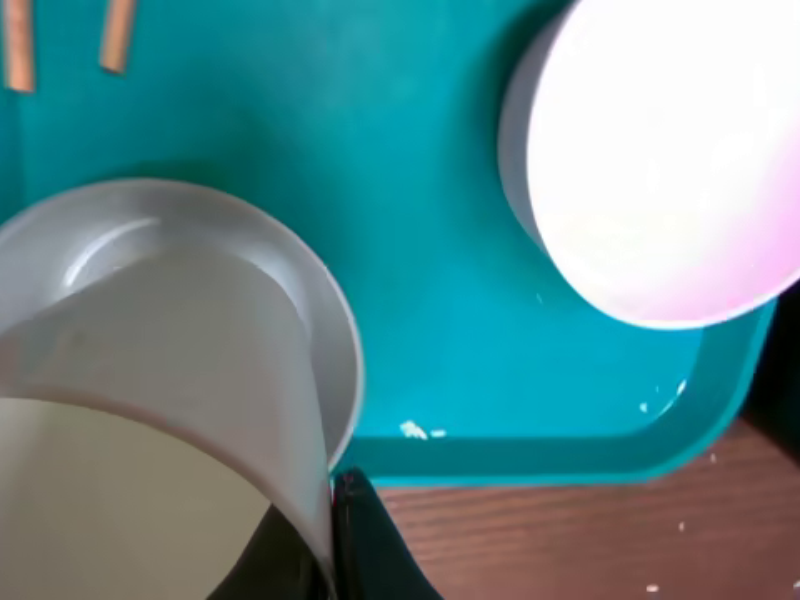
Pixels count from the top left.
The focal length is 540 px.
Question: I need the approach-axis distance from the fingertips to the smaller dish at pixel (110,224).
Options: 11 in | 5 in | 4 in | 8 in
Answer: 4 in

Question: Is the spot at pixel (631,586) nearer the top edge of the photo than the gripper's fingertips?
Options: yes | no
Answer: no

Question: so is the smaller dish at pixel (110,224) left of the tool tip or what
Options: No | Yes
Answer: Yes

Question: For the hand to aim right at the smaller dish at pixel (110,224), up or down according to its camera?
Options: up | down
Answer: up

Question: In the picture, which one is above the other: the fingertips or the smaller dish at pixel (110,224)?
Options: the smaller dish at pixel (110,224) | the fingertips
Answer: the smaller dish at pixel (110,224)

